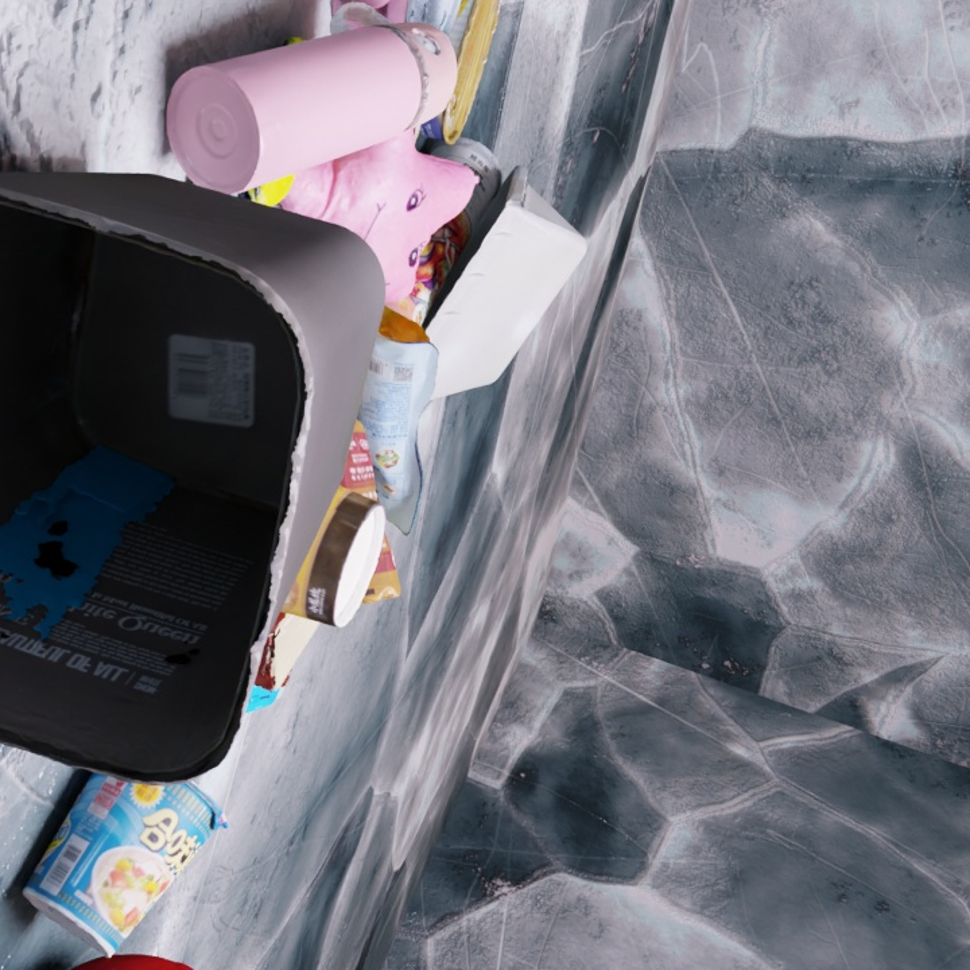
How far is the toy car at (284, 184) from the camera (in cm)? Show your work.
Edge pixels: (303, 39), (254, 203)
True size ≈ 10.4 cm
Size in pixels = √((303 - 254)² + (203 - 39)²) = 171 px
Focal length ≈ 1240 px
Depth = focal length × true size / size in pixels = 1240 × 10.4 / 171 = 75.4 cm
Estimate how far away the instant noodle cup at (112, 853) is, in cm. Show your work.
Edge pixels: (191, 782), (66, 928)
True size ≈ 12.4 cm
Size in pixels = √((191 - 66)² + (928 - 782)²) = 192 px
Depth = focal length × true size / size in pixels = 1240 × 12.4 / 192 = 80.1 cm
